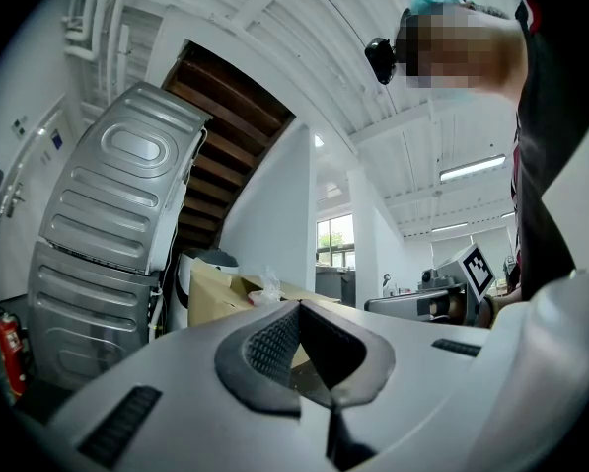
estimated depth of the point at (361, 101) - 118.2 centimetres
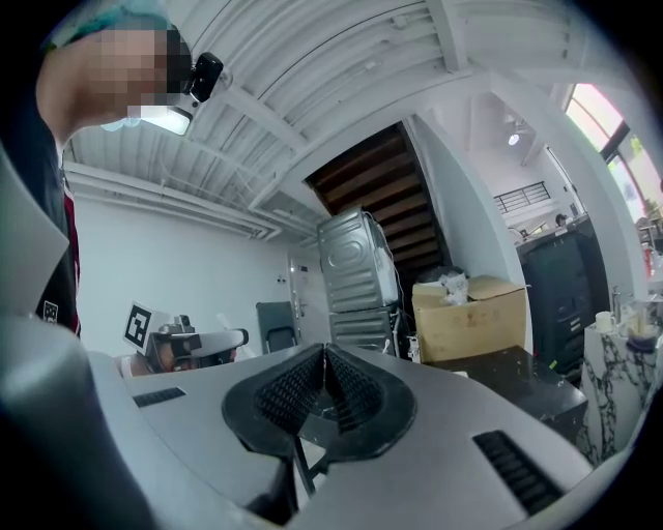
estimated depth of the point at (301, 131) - 132.1 centimetres
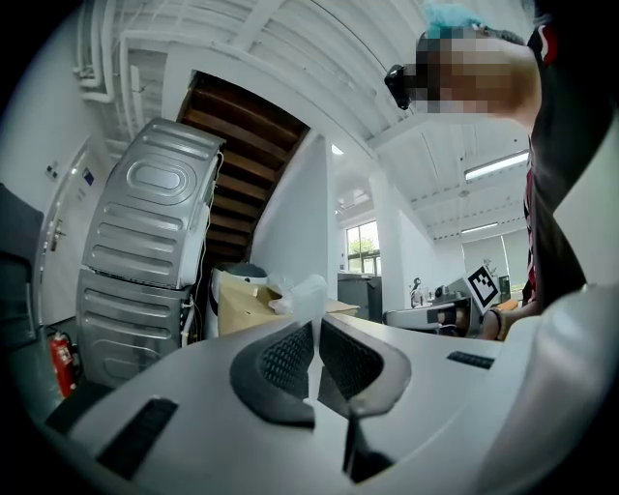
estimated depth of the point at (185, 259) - 52.6 centimetres
